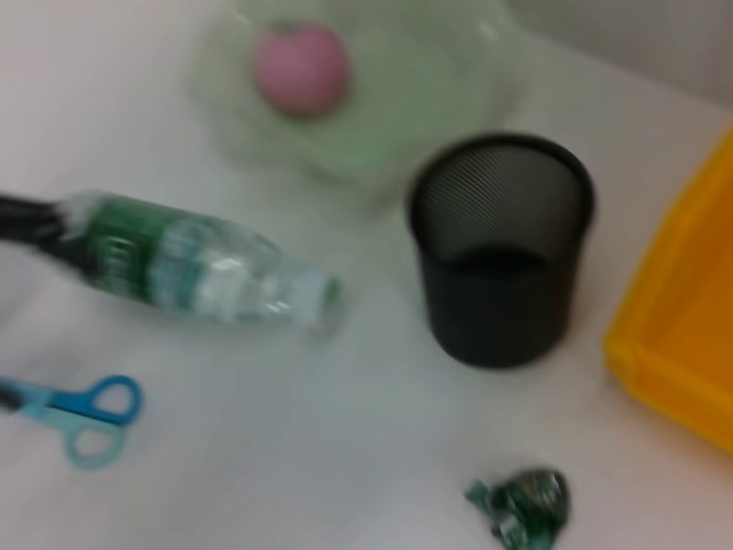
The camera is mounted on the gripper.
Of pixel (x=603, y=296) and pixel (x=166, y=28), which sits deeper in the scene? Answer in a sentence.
Depth comparison of pixel (x=603, y=296) and pixel (x=166, y=28): the farther is pixel (x=166, y=28).
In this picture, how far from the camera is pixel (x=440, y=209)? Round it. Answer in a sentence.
Along the camera's viewing axis, pixel (x=440, y=209) is 36 cm out.
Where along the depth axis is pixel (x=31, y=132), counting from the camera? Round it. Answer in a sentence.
The distance from the camera to pixel (x=31, y=132) is 54 cm.
